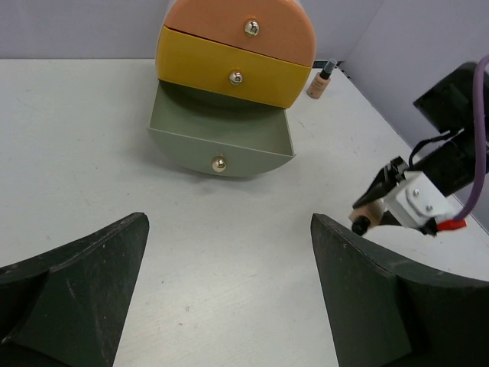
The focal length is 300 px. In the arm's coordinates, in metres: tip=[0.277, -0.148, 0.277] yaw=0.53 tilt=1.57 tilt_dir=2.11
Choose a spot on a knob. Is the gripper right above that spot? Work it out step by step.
Knob: pixel (252, 27)
Where the gripper would land: (163, 338)
Gap right in the picture ≈ 0.029 m
Gap up in the picture ≈ 0.321 m
Picture right, in the arm's axes = (cos(yaw), sin(yaw)) = (cos(0.53), sin(0.53)) = (0.863, 0.506)
Picture up, in the arm's axes = (-sin(yaw), cos(yaw)) = (-0.506, 0.863)
Move = gap right * picture right + gap up * picture up = 0.029 * (0.863, 0.506) + 0.321 * (-0.506, 0.863) = (-0.137, 0.292) m
Goal = tip + move = (0.277, -0.148) + (-0.137, 0.292) = (0.140, 0.144) m
Length of the move = sqrt((-0.137)^2 + 0.292^2) = 0.323 m
Lined up (within 0.02 m)? 0.323 >= 0.02, so no
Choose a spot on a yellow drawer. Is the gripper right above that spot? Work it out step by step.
Yellow drawer: pixel (192, 61)
Where the gripper would land: (163, 338)
Gap right in the picture ≈ -0.034 m (measured in the arm's xy plane; from this camera angle, the point appears right of the landing spot)
Gap up in the picture ≈ 0.327 m
Picture right, in the arm's axes = (cos(yaw), sin(yaw)) = (cos(0.53), sin(0.53)) = (0.863, 0.506)
Picture up, in the arm's axes = (-sin(yaw), cos(yaw)) = (-0.506, 0.863)
Move = gap right * picture right + gap up * picture up = -0.034 * (0.863, 0.506) + 0.327 * (-0.506, 0.863) = (-0.195, 0.265) m
Goal = tip + move = (0.277, -0.148) + (-0.195, 0.265) = (0.082, 0.117) m
Length of the move = sqrt((-0.195)^2 + 0.265^2) = 0.329 m
Lined up (within 0.02 m)? 0.329 >= 0.02, so no
